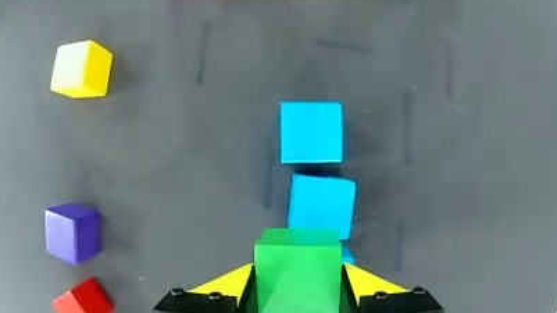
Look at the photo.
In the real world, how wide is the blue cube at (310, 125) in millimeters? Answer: 29
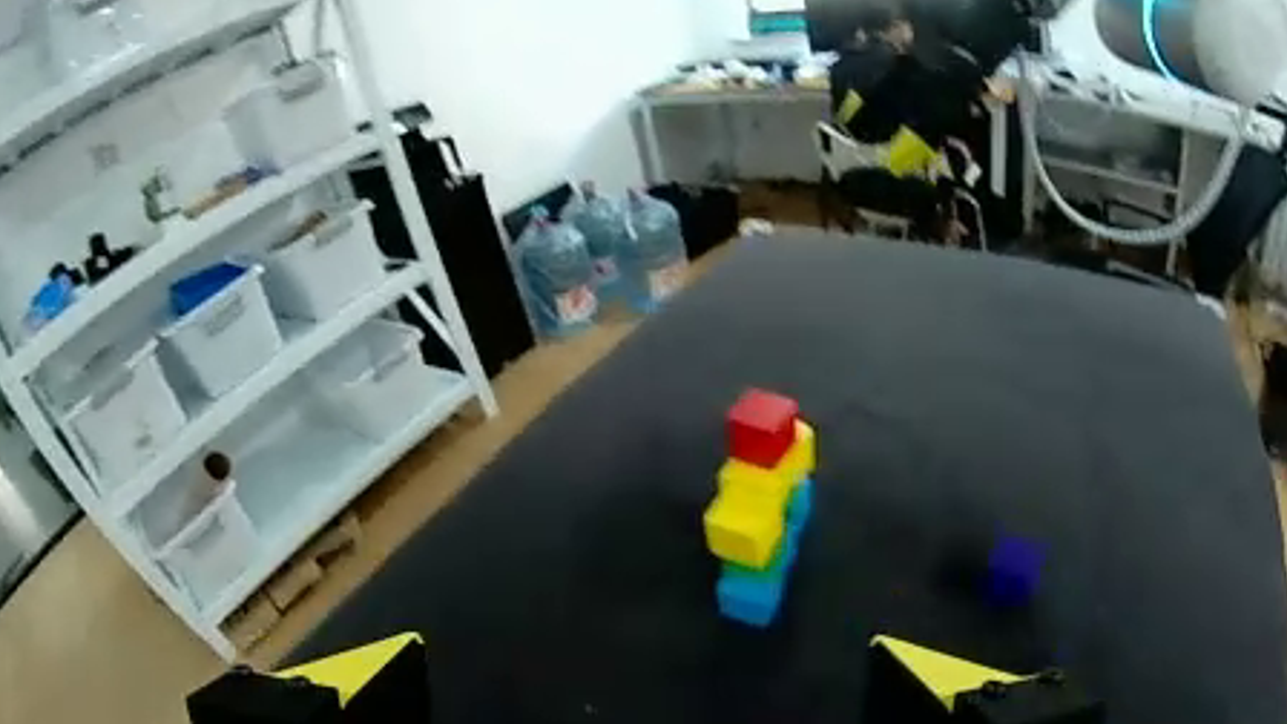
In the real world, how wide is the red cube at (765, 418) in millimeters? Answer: 38
